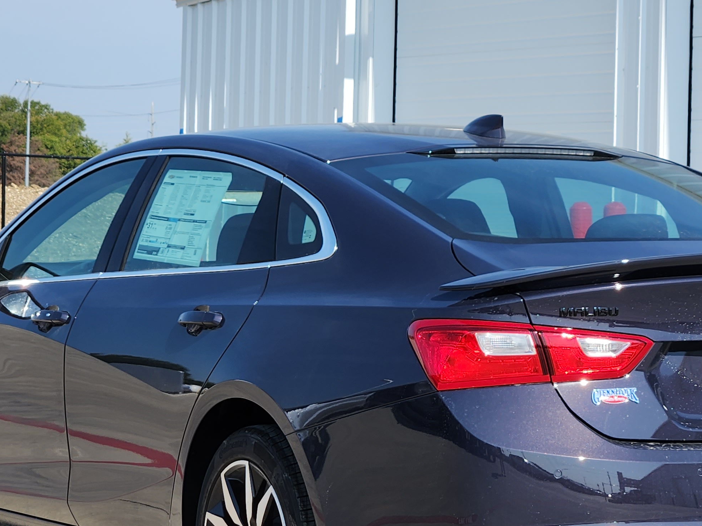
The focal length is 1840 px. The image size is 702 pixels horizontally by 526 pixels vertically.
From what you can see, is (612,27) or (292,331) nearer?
(292,331)

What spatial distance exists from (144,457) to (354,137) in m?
1.14

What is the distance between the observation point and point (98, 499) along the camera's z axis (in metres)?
5.63

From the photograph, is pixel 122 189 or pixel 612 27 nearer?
pixel 122 189

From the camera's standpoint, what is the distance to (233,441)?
16.4 feet

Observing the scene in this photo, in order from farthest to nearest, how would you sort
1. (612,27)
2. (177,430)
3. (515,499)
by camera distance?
(612,27), (177,430), (515,499)

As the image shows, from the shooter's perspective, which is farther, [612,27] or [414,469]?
[612,27]

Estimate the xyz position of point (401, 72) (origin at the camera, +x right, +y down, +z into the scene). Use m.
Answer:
(0.50, -1.88, 18.36)

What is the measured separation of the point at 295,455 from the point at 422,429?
46 cm

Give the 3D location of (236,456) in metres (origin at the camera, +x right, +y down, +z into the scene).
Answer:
(-0.31, 0.52, 4.97)

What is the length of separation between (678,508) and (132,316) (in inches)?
74.0

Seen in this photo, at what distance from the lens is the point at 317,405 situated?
4.69m

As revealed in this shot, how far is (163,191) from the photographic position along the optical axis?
5806mm

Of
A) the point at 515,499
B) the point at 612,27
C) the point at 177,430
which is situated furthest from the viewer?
the point at 612,27

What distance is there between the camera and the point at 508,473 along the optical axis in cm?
433

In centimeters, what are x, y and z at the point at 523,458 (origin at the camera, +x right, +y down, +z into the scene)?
(41, 46, 433)

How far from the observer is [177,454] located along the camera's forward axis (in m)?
5.22

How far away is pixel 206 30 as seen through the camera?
21925 millimetres

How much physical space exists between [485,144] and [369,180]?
0.53m

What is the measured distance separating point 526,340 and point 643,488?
0.45 meters

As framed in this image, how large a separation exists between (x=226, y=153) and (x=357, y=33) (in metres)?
13.1

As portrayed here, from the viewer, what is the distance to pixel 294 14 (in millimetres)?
19801

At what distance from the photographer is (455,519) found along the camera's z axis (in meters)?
4.38
